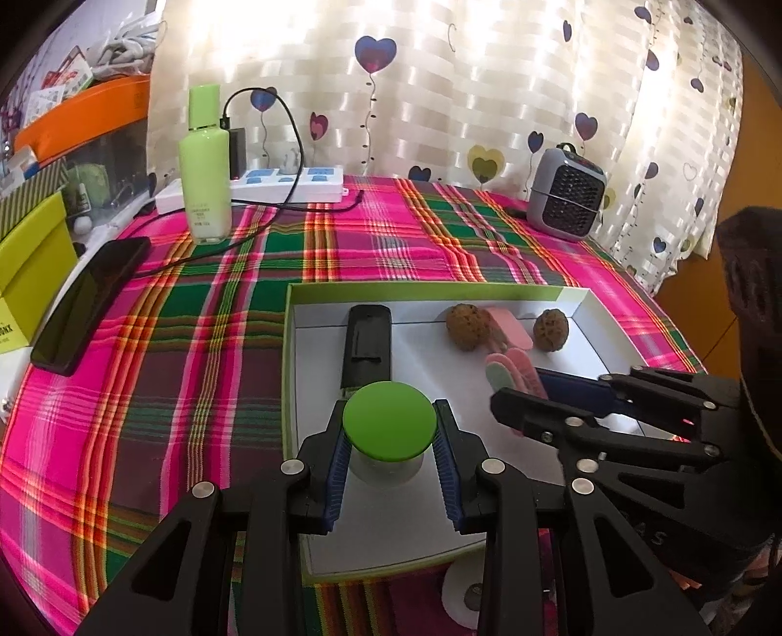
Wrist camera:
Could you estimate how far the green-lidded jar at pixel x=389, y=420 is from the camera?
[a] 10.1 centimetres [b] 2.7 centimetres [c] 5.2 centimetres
a

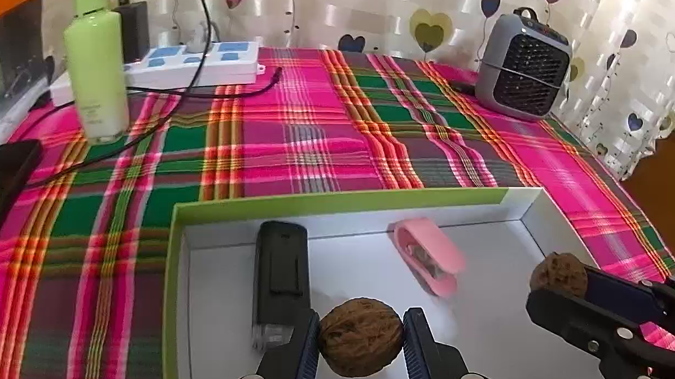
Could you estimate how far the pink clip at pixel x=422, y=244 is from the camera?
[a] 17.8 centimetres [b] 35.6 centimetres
a

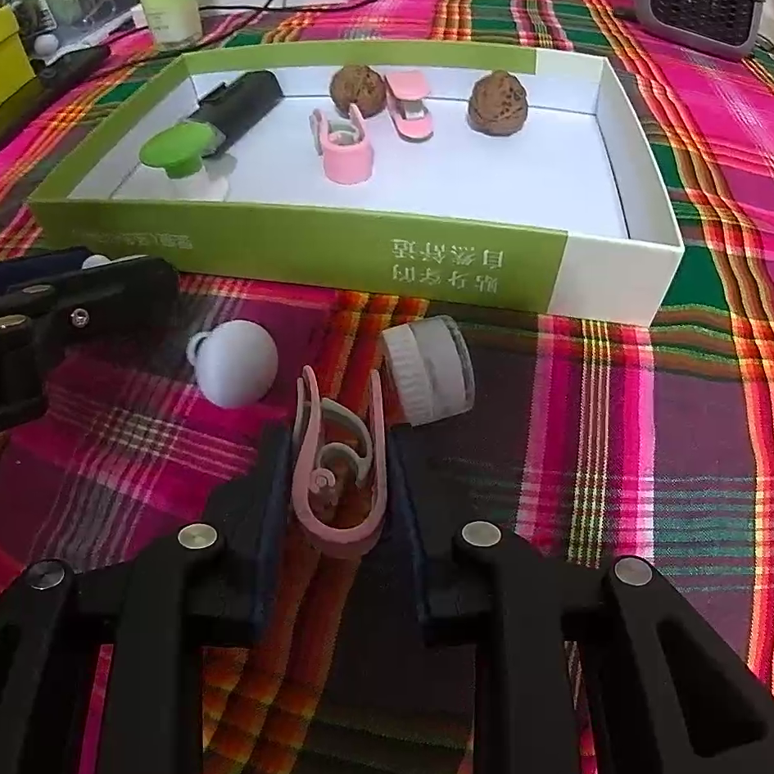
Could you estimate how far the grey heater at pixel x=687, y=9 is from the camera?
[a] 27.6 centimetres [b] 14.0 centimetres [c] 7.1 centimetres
a

